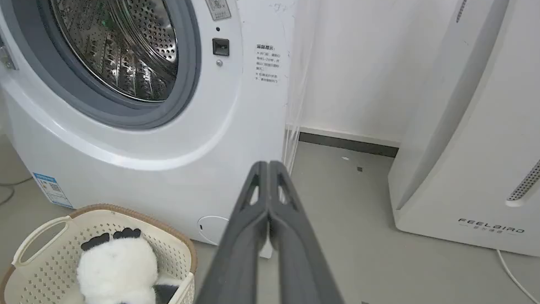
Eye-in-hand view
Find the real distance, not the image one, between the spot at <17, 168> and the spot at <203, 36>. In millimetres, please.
900 millimeters
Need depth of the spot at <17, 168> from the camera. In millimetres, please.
841 millimeters
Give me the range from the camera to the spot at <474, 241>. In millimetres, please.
671 millimeters
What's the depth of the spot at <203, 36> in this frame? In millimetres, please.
361 millimeters
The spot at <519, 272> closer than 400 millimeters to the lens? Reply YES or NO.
NO
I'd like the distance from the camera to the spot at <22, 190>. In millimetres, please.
768 millimeters
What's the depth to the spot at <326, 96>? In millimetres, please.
906 millimeters
